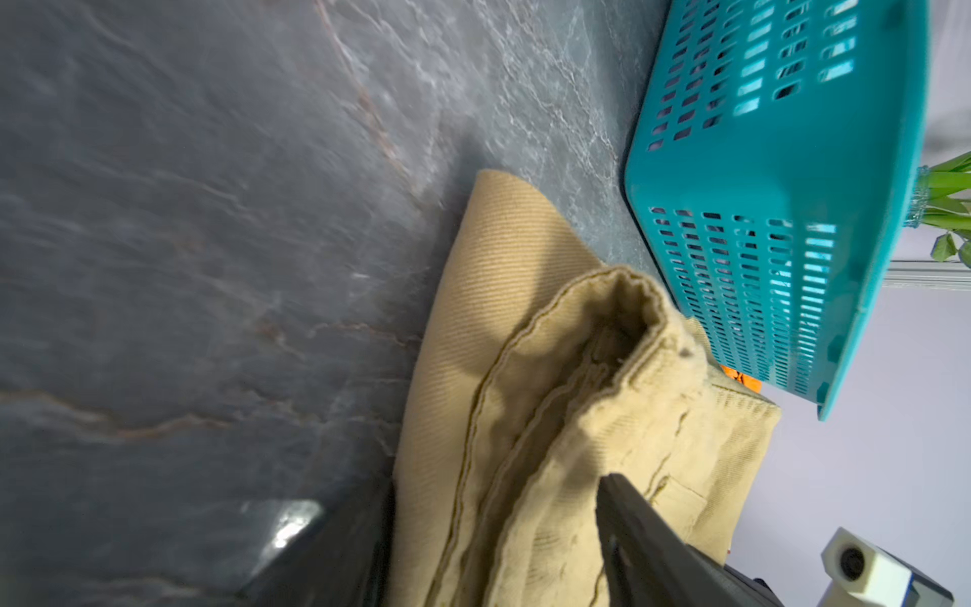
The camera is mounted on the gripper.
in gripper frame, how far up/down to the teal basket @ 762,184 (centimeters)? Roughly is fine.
up: 6 cm
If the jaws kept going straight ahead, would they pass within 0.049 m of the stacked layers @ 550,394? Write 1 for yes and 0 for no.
1
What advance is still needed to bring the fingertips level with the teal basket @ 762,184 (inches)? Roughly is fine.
3 in
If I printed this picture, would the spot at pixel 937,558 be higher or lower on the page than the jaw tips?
lower
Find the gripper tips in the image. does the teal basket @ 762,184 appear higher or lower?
higher
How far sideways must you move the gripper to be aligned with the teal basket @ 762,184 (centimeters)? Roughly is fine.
right: 12 cm
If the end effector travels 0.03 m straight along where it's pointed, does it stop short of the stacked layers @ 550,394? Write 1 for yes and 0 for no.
0
